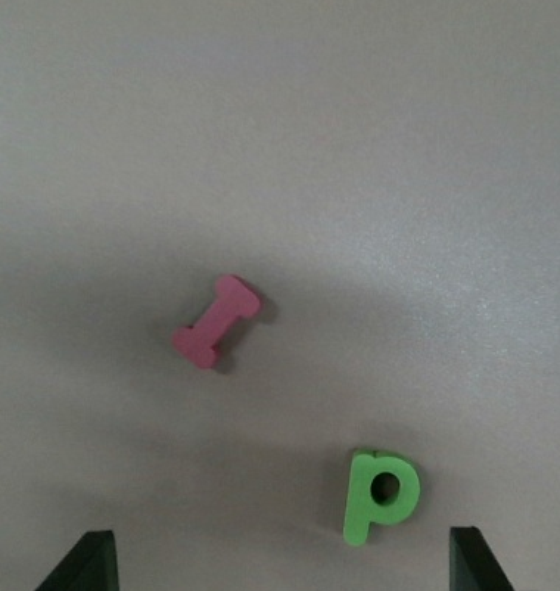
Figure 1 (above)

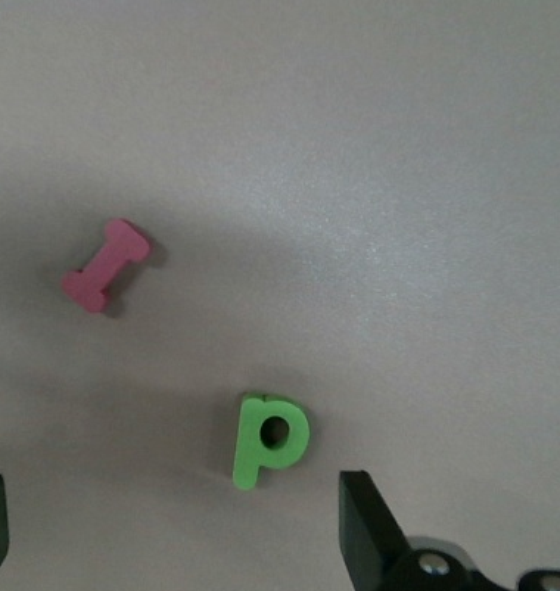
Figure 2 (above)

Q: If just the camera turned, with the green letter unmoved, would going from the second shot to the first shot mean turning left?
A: Yes.
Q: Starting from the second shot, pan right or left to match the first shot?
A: Left.
